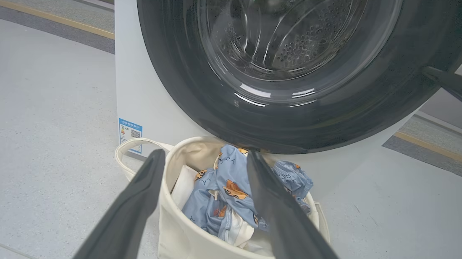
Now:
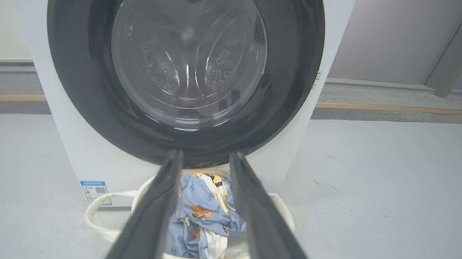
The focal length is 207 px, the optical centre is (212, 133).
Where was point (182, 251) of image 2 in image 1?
[200, 224]
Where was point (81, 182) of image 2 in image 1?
[120, 120]
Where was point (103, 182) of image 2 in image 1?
[141, 127]
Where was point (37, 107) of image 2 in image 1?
[97, 41]
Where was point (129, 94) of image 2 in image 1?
[201, 37]
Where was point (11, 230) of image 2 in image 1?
[43, 144]
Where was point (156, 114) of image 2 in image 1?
[221, 70]
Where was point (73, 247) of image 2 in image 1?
[94, 179]
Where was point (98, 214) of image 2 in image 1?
[125, 158]
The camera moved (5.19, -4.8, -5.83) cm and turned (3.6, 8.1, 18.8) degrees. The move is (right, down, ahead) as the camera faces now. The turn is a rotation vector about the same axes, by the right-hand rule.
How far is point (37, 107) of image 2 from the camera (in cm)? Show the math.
Same point in image 1: (97, 41)
Lens distortion: too large to triangulate
Depth by eye ≈ 118.8 cm
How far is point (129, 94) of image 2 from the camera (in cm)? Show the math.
Same point in image 1: (201, 37)
Lens distortion: small
Without the rotation = (201, 37) rotated by (-3.6, -8.1, -18.8) degrees = (144, 63)
Parallax in y = 63 - 94 = -31 px
Pixels from centre = 63 - 133 = -70 px
Depth = (focal length · move down - pixels from centre · move ahead) / parallax = (207 · (-4.8) - (-70) · (-5.83)) / (-31) = (-993.6 - 408.1) / (-31) = -1401.7 / (-31) = 45.2 cm
